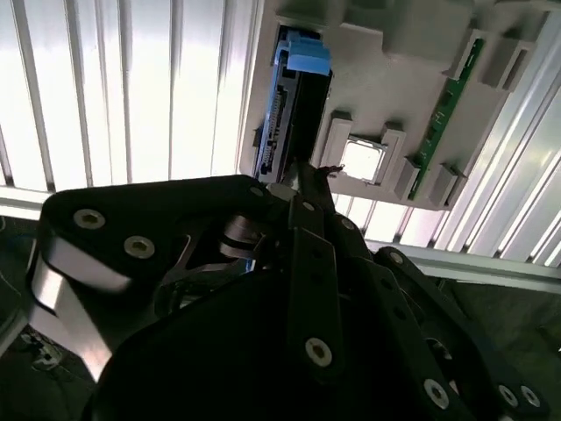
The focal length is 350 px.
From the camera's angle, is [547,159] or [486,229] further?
[486,229]

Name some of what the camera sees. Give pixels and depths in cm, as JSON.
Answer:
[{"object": "processor chip", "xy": [359, 163], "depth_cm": 31.0}, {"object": "disk", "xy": [281, 124], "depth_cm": 15.2}]

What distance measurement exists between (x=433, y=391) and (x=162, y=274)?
2.28 inches

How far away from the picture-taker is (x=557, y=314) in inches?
61.53

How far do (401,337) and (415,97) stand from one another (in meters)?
0.261

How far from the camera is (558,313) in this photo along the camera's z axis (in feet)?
5.121

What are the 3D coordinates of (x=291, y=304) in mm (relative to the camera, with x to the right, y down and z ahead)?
(3, 20, 73)

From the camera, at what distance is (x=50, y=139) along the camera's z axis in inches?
12.48

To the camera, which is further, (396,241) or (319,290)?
(396,241)

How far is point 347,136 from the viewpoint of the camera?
0.299 m

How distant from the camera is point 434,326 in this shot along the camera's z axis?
101 millimetres

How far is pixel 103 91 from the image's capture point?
29.5 cm

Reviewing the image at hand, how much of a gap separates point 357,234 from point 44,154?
0.327 metres

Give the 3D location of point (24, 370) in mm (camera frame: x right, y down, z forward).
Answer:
(-1380, 876, 1855)

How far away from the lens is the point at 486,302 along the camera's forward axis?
1494mm

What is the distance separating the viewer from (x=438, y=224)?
36.4 centimetres

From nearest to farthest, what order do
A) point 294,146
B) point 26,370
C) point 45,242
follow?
point 45,242 < point 294,146 < point 26,370

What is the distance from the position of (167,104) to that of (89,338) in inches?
10.43
